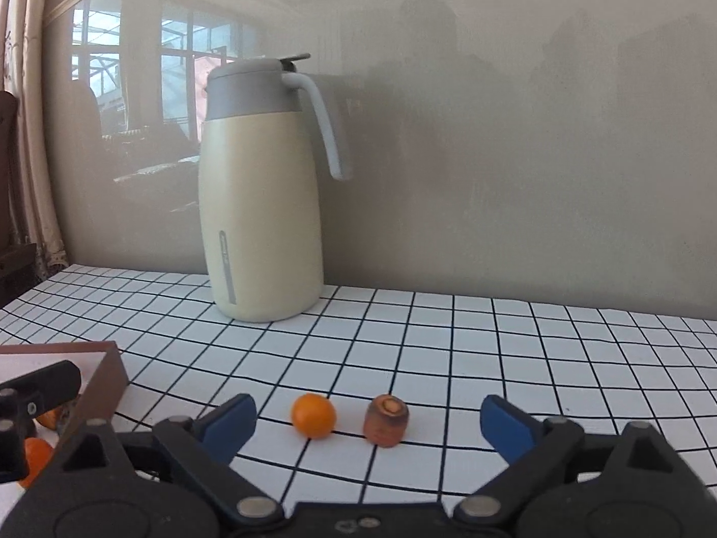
Suppose a robot must pull the box near <101, 366>, not push it, so it lines up with the image centre. Which side of the box near <101, 366> should the gripper hold, left or right? right
Which way should the box near <101, 366> be pushed to move it toward the middle of the photo, left or right? right
